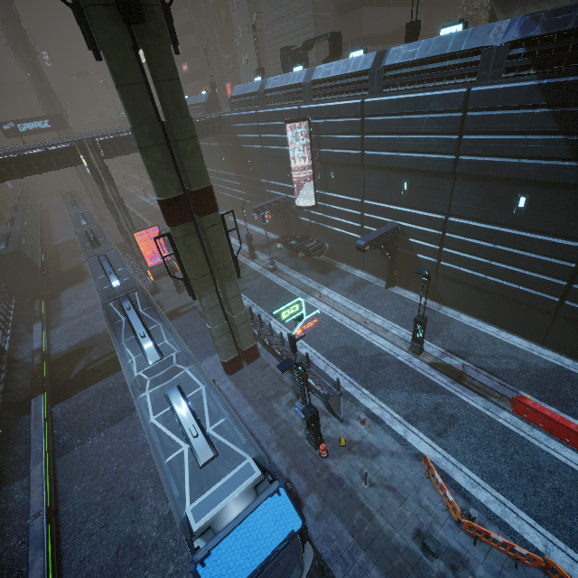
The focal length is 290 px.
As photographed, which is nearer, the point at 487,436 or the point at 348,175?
the point at 487,436

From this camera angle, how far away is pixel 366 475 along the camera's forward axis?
35.3ft

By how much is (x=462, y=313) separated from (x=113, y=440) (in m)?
21.5

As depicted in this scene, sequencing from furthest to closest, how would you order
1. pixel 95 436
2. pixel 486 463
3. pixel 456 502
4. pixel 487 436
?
1. pixel 95 436
2. pixel 487 436
3. pixel 486 463
4. pixel 456 502

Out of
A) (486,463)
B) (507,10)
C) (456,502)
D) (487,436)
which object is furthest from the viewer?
(507,10)

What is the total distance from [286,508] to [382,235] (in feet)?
49.6

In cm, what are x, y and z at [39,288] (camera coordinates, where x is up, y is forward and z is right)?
(4, 2805, -2423)

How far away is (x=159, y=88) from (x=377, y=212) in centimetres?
1458

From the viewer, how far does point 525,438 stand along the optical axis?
11789mm

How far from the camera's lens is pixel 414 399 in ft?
45.4

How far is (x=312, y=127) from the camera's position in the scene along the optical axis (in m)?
21.1

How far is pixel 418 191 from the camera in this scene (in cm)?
1706

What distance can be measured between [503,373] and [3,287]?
140ft

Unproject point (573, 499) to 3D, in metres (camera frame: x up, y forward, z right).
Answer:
(-7.29, 9.98, 9.84)

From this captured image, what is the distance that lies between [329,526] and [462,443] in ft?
20.8

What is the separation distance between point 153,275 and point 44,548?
19.6 meters

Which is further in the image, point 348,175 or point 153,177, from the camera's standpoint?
point 348,175

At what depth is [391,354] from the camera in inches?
641

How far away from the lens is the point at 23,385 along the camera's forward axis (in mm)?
19422

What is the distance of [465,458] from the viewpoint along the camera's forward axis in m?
11.5

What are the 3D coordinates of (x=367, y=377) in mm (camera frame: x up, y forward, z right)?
(-4654, 15273, 4129)

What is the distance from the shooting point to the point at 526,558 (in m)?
8.58

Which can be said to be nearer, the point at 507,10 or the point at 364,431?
the point at 364,431
